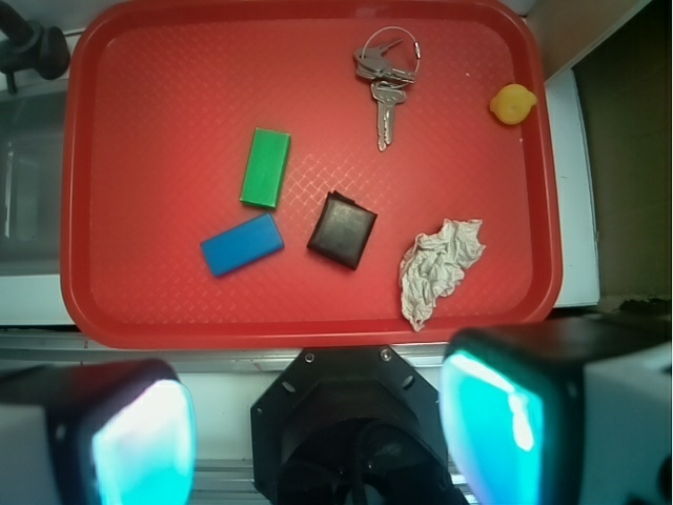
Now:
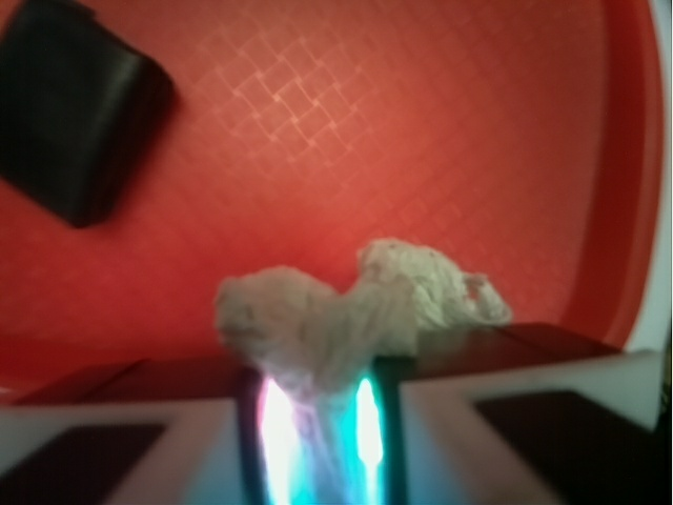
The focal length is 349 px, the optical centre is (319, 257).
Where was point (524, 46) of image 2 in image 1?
[483, 174]
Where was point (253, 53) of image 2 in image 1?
[386, 198]
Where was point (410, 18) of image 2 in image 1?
[438, 175]
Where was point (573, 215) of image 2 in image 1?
[519, 234]
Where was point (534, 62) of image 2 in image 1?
[488, 179]
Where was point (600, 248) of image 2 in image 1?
[534, 245]
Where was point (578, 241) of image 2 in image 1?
[524, 244]
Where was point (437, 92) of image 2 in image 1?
[453, 199]
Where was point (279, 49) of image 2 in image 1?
[395, 196]
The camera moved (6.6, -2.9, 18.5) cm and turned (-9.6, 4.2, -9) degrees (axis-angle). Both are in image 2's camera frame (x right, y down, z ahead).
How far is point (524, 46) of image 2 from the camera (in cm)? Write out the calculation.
In image 1: (483, 174)
Lens distortion: too large to triangulate
Depth by eye ≈ 10.9 cm
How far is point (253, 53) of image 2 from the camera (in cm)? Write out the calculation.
In image 1: (386, 198)
Lens distortion: small
Without the rotation = (386, 198) rotated by (9.6, -4.2, 9) degrees = (375, 147)
Disparity in x = 375 - 253 = 122 px
Pixels from centre = 375 - 319 = 56 px
Depth = (focal length * move right - pixels from centre * move ahead) / disparity = (349 * 6.6 - 56 * 18.5) / 122 = (2303.4 - 1036) / 122 = 1267.4 / 122 = 10.4 cm
